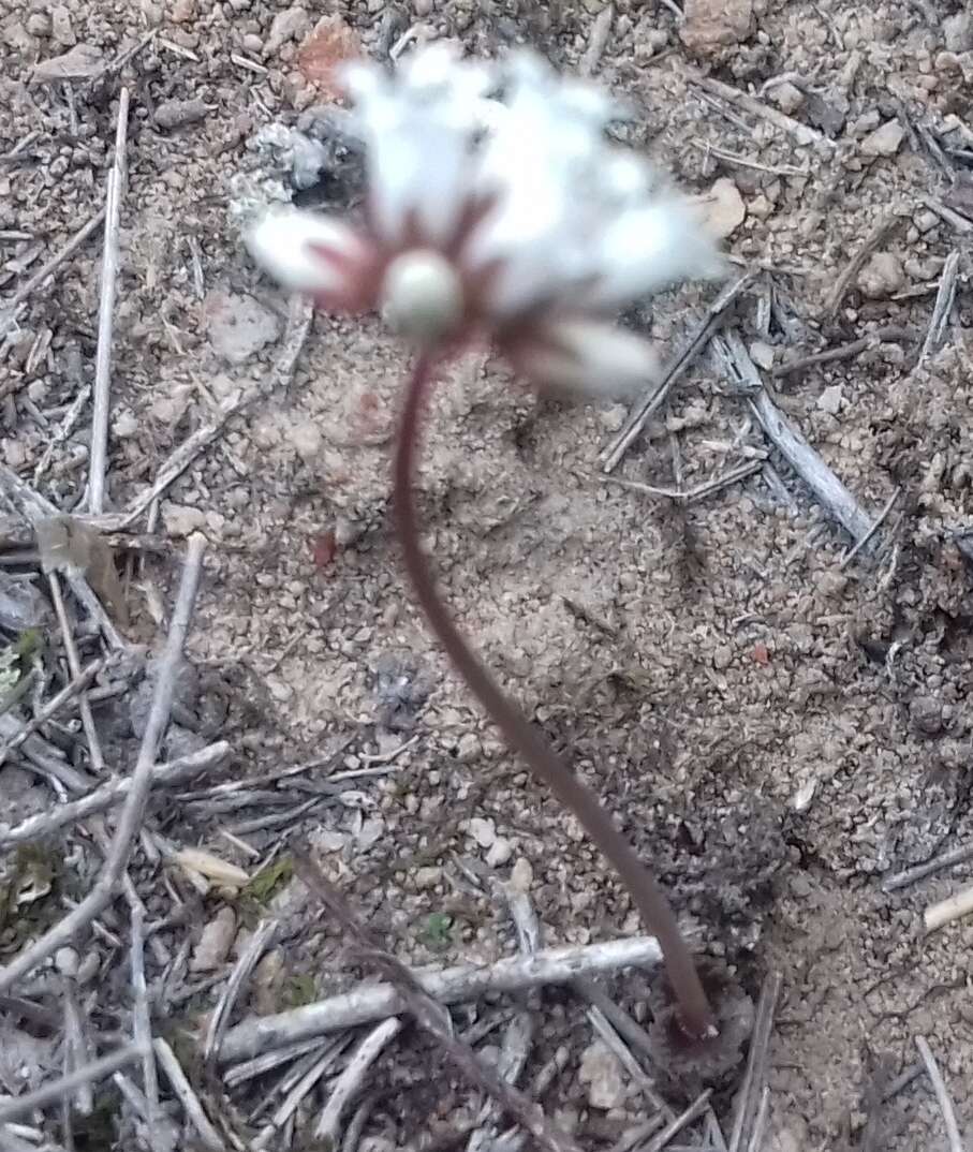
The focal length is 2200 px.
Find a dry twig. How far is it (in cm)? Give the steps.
Location: (438, 989)
Edges: (223, 1040), (655, 944)
Span in pixels = sqrt((655 - 223)^2 + (1040 - 944)^2) = 443 px
Actual span: about 3.7 cm
Depth = focal length * actual span / span in pixels = 2200 * 3.7 / 443 = 18.4 cm
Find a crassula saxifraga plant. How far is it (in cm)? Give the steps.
Location: (502, 280)
Edges: (454, 52), (689, 1033)
Span in pixels = sqrt((689 - 454)^2 + (1033 - 52)^2) = 1009 px
Actual span: about 6.2 cm
Depth = focal length * actual span / span in pixels = 2200 * 6.2 / 1009 = 13.5 cm
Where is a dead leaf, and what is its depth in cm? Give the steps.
Location: (82, 559)
Edges: (44, 519), (128, 622)
Span in pixels = sqrt((128 - 44)^2 + (622 - 519)^2) = 133 px
Actual span: about 1.2 cm
Depth = focal length * actual span / span in pixels = 2200 * 1.2 / 133 = 19.8 cm
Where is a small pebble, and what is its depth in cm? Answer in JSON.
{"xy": [601, 1077], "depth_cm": 18.4}
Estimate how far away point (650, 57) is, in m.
0.217
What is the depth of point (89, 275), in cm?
20.9
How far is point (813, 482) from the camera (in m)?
0.206
